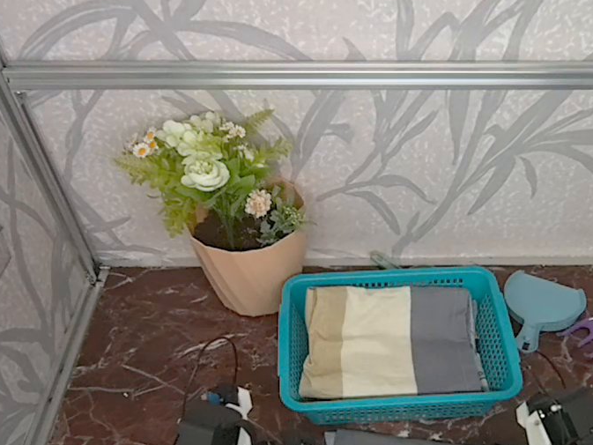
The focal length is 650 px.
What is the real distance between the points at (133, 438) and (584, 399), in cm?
67.1
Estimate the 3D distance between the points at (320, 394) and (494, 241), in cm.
48.9
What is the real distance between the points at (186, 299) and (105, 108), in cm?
34.9
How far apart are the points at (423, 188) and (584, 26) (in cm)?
35.7
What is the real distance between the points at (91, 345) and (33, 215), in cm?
23.8
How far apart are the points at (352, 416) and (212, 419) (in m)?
0.333
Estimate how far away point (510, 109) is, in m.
1.040
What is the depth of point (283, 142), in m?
1.081
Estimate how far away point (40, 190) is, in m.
1.099
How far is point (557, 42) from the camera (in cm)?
95.4
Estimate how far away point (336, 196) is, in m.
1.166
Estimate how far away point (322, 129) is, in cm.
106.0
